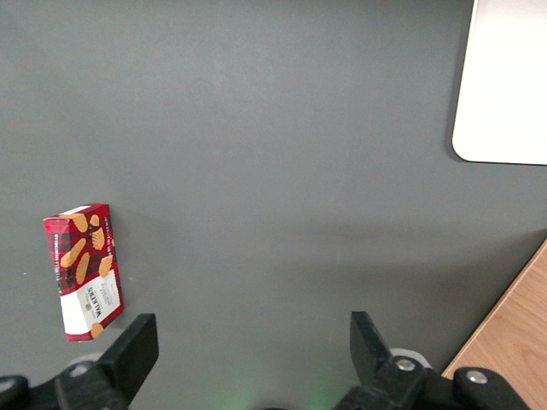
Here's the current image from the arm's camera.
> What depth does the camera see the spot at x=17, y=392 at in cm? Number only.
9.4
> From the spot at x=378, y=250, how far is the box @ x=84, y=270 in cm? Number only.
49.4
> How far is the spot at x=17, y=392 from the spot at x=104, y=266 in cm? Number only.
55.1
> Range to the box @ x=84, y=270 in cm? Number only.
54.2
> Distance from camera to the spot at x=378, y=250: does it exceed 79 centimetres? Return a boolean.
False
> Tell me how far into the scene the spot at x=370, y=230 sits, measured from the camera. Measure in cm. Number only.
56.6
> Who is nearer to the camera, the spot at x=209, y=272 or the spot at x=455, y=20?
spot at x=455, y=20
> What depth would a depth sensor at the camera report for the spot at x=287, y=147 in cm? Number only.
54.3
